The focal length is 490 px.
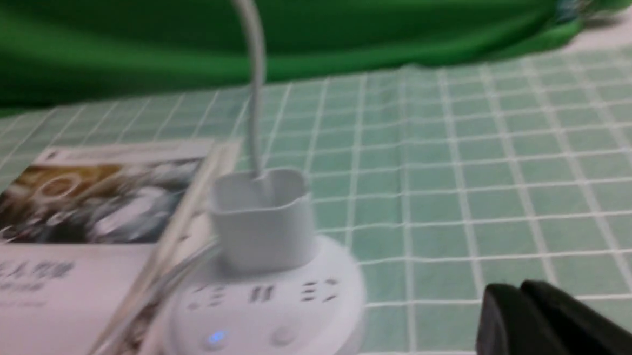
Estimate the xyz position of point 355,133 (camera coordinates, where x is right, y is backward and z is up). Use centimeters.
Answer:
(4.3, -53.0, 4.7)

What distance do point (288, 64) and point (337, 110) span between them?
4.86 inches

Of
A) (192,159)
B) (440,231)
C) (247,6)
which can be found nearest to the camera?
(247,6)

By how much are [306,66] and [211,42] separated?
128mm

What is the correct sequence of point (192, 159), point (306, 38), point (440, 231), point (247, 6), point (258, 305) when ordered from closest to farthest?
1. point (247, 6)
2. point (258, 305)
3. point (440, 231)
4. point (192, 159)
5. point (306, 38)

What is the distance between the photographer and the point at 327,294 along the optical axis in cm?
32.1

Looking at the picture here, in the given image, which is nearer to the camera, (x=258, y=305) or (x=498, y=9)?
(x=258, y=305)

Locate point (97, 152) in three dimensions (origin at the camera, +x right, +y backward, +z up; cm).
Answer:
(-22.2, -51.1, 2.5)

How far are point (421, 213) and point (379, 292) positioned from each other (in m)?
0.091

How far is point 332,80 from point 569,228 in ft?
1.164

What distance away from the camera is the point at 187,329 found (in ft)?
1.045

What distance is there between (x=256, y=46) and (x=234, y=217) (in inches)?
4.24

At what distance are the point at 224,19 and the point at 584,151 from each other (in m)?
0.445

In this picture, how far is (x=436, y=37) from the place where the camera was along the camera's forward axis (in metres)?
0.623

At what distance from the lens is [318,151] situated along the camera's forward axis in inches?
20.27

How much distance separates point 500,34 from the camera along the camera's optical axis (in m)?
0.610

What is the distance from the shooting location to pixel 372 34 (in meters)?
0.630

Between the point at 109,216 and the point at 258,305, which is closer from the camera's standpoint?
the point at 258,305

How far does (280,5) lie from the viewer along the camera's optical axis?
2.023ft

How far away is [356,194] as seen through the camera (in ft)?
1.468

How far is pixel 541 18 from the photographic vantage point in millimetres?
597

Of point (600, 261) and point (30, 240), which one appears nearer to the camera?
point (600, 261)

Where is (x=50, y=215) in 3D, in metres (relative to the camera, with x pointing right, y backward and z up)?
(-0.228, -0.434, -0.033)
